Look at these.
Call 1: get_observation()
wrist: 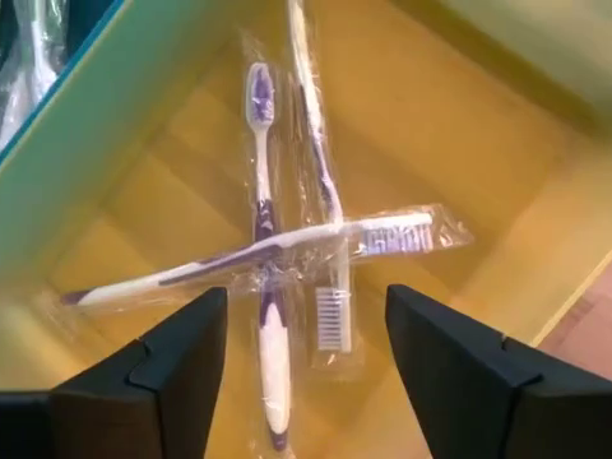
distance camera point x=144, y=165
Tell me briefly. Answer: Looks like 0.205 m.
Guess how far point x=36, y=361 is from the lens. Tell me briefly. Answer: 0.180 m, roughly.
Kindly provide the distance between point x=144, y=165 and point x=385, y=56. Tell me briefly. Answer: They're about 0.131 m apart.
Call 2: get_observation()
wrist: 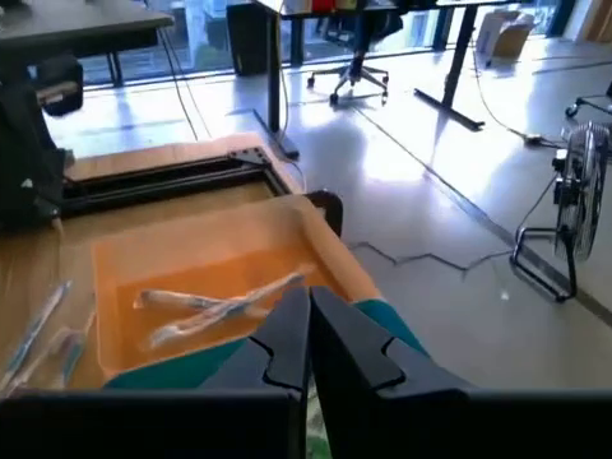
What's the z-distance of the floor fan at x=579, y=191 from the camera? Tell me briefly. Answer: I'd estimate 1.577 m.
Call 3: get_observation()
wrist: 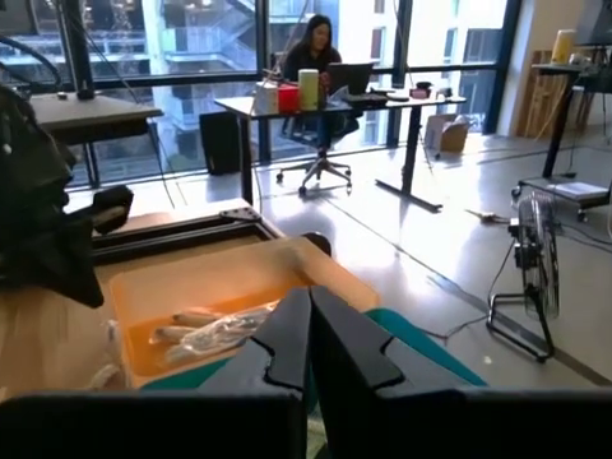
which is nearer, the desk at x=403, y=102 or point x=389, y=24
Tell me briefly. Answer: That would be the desk at x=403, y=102.
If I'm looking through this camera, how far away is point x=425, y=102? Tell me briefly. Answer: Somewhere near 2.744 m.
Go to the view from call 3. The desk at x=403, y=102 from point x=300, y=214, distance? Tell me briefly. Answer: I get 1.027 m.
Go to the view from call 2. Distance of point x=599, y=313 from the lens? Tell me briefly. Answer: I'd estimate 1.605 m.
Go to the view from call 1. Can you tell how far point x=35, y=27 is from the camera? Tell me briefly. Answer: 0.187 m from the camera.
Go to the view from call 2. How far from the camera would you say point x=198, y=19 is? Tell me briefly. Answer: Somewhere near 3.213 m.
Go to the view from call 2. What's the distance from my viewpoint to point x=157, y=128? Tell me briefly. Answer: It's 2.661 m away.
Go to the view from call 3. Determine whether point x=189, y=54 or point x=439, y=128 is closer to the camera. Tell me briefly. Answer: It's point x=189, y=54.
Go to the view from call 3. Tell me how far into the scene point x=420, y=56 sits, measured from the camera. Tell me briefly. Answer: The camera is 4.304 m from point x=420, y=56.
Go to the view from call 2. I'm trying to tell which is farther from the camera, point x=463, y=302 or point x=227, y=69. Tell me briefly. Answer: Point x=227, y=69 lies farther out.
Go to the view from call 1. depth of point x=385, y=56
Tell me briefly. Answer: Point x=385, y=56 sits about 0.200 m away.
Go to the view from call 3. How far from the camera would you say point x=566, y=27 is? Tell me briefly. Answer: It's 4.420 m away.
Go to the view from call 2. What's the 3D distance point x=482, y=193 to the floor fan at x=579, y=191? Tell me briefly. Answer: Best guess: 0.671 m.
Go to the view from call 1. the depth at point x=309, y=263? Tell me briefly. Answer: It's about 0.180 m away.
